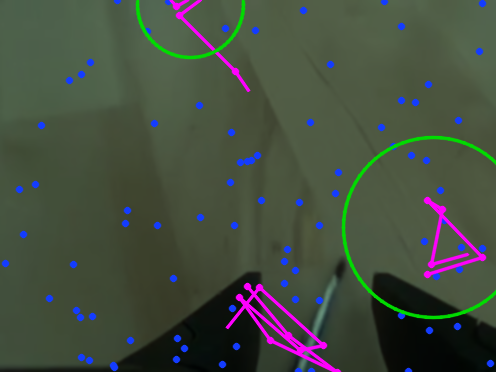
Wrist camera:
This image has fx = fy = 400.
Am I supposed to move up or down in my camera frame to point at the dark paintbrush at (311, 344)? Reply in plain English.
Camera frame says down.
